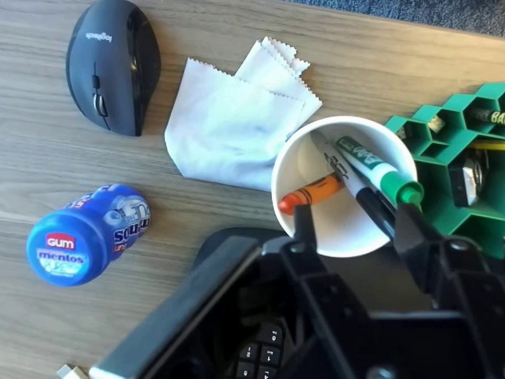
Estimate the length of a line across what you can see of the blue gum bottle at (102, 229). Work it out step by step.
Actual size: about 10.0 cm
Endpoints: (30, 267), (148, 207)
Size in the image = sqrt((148 - 30)^2 + (267 - 207)^2) = 132 px
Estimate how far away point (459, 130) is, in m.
0.292
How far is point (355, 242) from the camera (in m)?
0.255
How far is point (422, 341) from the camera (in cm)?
8.8
